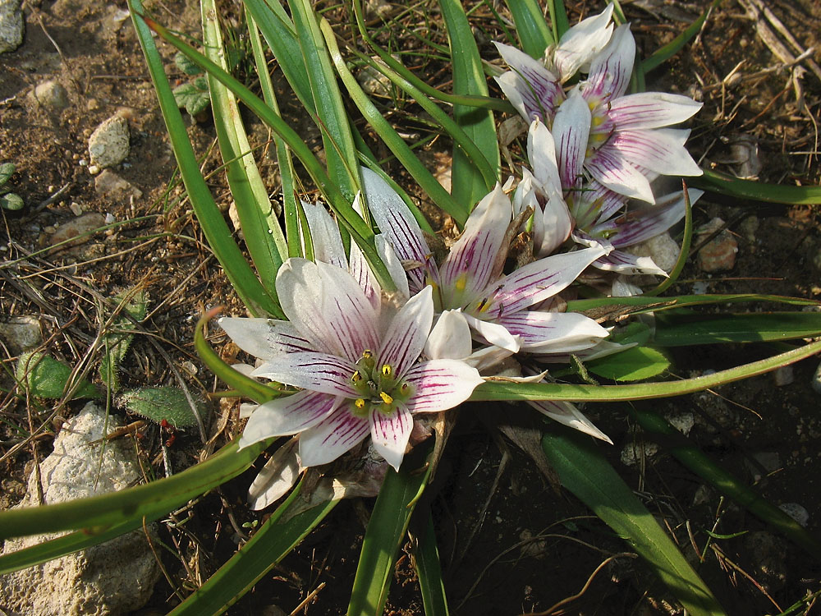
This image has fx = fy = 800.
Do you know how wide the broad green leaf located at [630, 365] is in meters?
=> about 0.007 metres
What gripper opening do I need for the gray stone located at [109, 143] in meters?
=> about 0.010 metres
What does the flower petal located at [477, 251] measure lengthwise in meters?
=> about 0.025 metres
